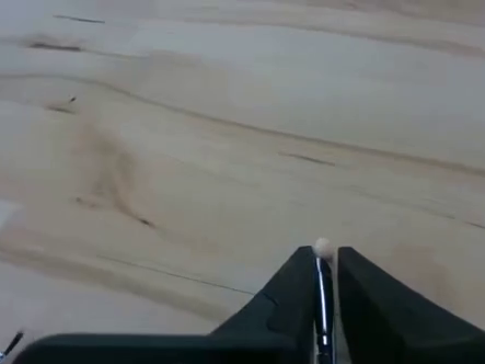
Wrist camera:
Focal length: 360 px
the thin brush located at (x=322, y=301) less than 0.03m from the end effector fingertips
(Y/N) Y
